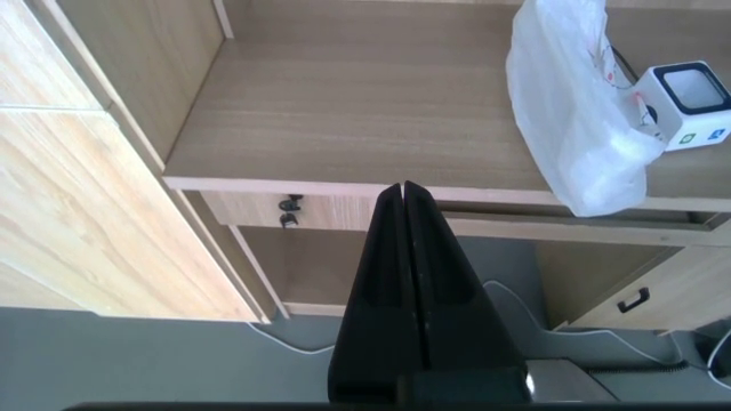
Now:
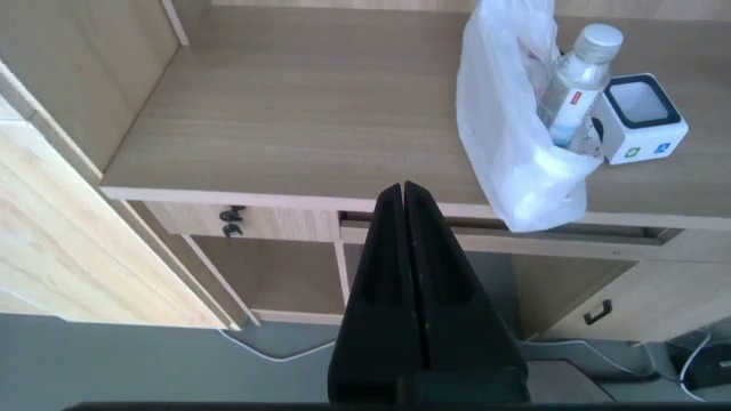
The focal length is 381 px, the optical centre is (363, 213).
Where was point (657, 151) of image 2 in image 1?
[711, 137]
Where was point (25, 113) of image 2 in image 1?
[104, 103]
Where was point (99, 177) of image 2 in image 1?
[162, 168]
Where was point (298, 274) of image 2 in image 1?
[327, 267]
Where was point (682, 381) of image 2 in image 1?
[709, 369]
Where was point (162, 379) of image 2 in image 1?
[195, 372]
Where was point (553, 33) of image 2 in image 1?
[602, 23]
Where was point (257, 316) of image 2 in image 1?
[287, 309]
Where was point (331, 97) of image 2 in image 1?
[381, 88]
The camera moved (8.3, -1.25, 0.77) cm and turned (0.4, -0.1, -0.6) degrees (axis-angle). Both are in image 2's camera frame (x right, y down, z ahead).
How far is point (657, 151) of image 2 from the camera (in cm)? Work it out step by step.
Match in image 1: (711, 137)
Lens distortion: small
With the camera's turn undone = (711, 137) rotated by (-0.4, 0.1, 0.6) degrees = (713, 143)
Shift in x = 713 - 657 = 56 px
Pixels from centre = 713 - 363 = 350 px
Depth = (focal length · move right - pixels from centre · move ahead) / shift = (381 · 8.3 - 350 · 0.77) / 56 = (3162.3 - 269.5) / 56 = 2892.8 / 56 = 51.7 cm
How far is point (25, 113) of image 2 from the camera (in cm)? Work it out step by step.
Match in image 1: (104, 103)
Lens distortion: small
With the camera's turn undone = (104, 103) rotated by (-0.4, 0.1, 0.6) degrees = (107, 103)
Shift in x = 107 - 25 = 82 px
Pixels from centre = 107 - 363 = -256 px
Depth = (focal length · move right - pixels from centre · move ahead) / shift = (381 · 8.3 - (-256) · 0.77) / 82 = (3162.3 - (-197.12)) / 82 = 3359.42 / 82 = 41.0 cm
